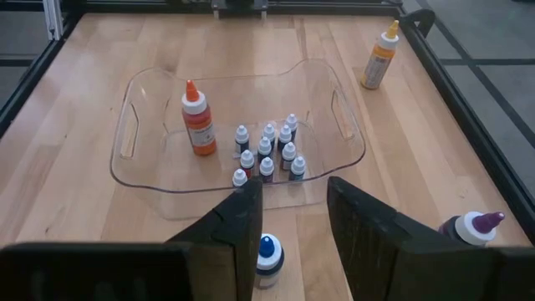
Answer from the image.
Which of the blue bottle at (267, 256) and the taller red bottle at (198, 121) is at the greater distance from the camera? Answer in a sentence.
I think the taller red bottle.
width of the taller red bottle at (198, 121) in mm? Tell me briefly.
About 33mm across.
